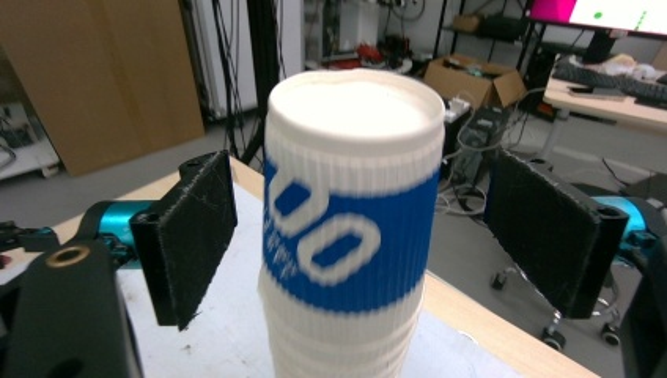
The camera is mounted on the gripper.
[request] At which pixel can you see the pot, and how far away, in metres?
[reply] I can't tell, because I don't see any pot.
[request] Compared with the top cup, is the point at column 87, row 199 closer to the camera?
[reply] no
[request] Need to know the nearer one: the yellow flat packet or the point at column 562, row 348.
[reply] This photo doesn't show any yellow flat packet.
